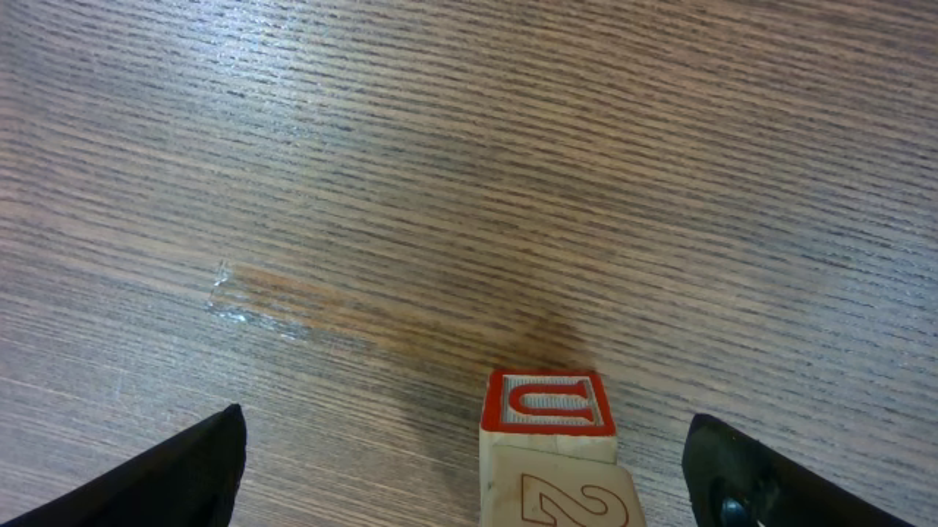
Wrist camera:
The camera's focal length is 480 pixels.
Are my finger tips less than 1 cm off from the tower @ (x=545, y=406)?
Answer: no
